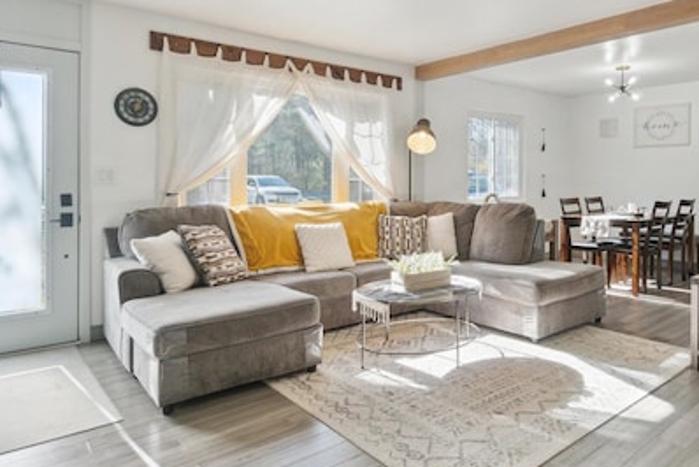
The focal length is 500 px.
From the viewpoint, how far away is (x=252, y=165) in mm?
4836

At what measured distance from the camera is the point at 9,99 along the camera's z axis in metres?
3.87

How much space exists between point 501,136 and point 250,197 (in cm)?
398

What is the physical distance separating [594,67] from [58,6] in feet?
17.7

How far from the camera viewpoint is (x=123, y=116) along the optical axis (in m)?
4.21

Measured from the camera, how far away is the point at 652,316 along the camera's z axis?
4.06 metres

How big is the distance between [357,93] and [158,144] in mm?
2036

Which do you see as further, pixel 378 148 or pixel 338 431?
pixel 378 148

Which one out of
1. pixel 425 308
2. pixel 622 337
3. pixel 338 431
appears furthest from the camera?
pixel 425 308

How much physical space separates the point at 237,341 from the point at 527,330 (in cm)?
205

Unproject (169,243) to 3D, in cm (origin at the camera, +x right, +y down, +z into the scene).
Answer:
(-121, 5, 375)

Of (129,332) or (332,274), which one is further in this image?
(332,274)

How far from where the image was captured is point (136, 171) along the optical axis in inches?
170

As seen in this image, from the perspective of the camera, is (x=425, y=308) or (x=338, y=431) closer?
(x=338, y=431)

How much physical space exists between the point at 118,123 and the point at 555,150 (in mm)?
6192

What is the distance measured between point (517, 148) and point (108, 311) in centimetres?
564

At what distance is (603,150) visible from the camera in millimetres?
7297

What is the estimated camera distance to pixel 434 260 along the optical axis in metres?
3.41

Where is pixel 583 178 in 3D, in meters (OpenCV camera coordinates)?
(3.88, -0.91, 7.64)

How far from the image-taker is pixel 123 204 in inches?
169

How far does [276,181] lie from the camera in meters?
4.97

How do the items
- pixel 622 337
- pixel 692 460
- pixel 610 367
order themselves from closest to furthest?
pixel 692 460 → pixel 610 367 → pixel 622 337

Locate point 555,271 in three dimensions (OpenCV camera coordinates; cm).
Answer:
(169, 31, 385)
